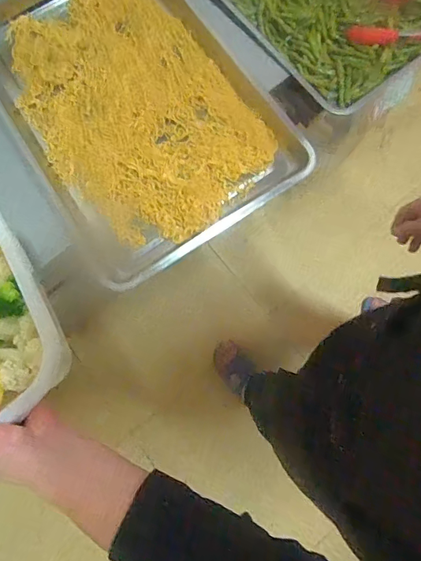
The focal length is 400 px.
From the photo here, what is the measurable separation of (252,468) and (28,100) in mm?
1184

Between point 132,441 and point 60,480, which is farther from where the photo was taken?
point 132,441

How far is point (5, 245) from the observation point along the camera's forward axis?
1.587ft

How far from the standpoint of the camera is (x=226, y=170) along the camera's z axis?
25.56 inches

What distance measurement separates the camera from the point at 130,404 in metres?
1.350

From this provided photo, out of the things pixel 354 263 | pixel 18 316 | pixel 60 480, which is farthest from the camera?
pixel 354 263

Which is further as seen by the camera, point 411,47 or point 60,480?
point 411,47

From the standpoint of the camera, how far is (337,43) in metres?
0.712

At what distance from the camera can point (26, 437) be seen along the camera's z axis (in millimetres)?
433

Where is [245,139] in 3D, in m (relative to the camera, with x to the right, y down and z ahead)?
(0.057, -0.236, 0.652)

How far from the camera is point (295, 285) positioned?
145.9cm

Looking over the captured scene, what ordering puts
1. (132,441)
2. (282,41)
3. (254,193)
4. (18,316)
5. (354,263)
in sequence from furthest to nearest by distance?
(354,263) > (132,441) > (282,41) > (254,193) > (18,316)

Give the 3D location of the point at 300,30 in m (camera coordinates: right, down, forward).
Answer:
(0.166, -0.466, 0.711)

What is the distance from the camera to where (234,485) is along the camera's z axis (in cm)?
129.2

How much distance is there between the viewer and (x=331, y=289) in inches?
57.64

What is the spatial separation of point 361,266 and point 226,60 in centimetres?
98.0

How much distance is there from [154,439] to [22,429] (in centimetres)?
93.8

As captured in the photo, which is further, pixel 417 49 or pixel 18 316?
pixel 417 49

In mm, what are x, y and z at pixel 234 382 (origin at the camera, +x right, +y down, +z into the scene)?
(68, 310, 1346)

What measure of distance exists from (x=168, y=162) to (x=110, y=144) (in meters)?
0.106

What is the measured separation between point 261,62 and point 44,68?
388 mm

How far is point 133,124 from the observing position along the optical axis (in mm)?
653

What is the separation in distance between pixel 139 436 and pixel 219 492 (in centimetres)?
27.9
